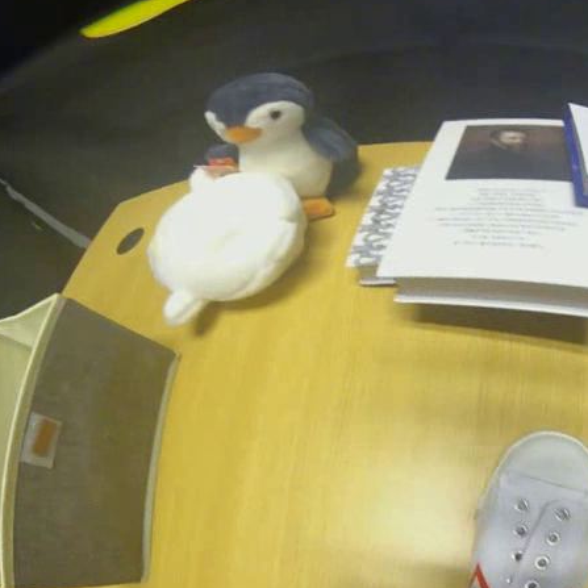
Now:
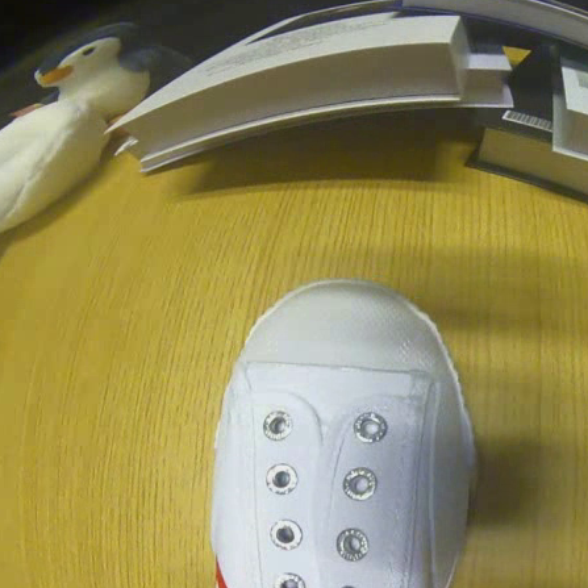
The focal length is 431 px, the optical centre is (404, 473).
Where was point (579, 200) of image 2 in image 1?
out of view
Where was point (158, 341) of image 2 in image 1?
[412, 437]
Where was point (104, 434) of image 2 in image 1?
[369, 492]
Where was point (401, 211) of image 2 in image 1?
[565, 367]
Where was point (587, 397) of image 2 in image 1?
out of view
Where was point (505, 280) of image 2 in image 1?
out of view
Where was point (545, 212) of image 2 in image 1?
out of view
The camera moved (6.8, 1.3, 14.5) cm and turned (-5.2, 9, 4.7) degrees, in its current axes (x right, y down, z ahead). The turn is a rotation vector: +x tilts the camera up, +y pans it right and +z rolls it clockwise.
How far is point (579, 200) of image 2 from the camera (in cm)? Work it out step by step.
Match in image 1: out of view, so can't triangulate
Estimated depth ≈ 16.9 cm
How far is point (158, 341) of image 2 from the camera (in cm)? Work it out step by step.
Match in image 1: (412, 437)
Lens distortion: too large to triangulate
Estimated depth ≈ 17.2 cm
